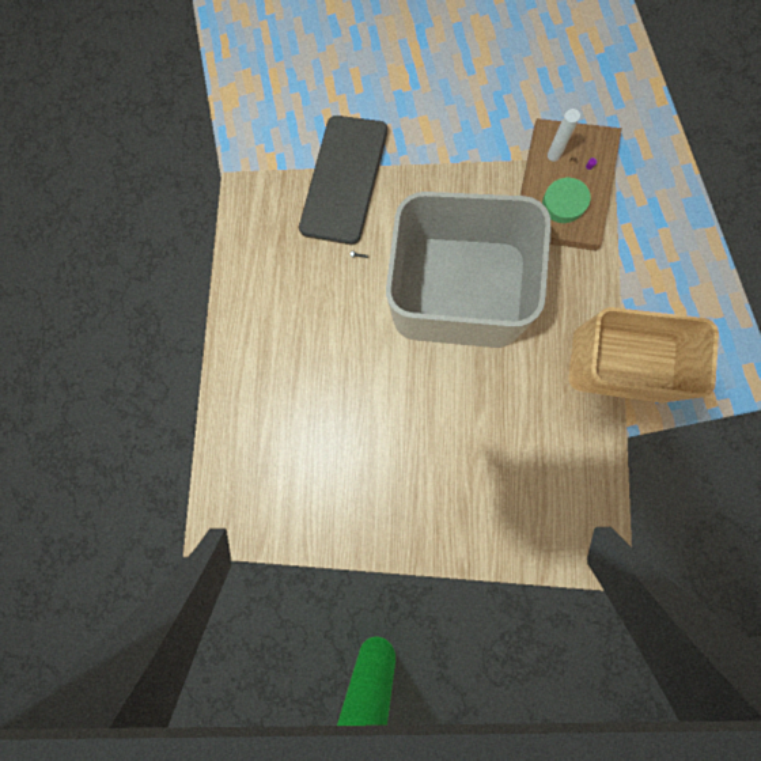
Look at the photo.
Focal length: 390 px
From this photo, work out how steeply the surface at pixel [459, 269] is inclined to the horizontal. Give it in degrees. 0
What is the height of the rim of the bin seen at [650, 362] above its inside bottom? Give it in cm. 5.1
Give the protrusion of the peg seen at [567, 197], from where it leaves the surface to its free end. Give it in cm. 1.0
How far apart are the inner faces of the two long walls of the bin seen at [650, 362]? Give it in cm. 6.1
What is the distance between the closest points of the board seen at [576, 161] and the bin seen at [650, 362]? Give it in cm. 7.8
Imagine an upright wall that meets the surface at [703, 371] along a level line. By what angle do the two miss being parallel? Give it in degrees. 0
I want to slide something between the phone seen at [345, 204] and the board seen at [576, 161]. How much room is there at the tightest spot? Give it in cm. 15.6
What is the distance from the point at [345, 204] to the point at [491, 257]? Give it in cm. 16.7
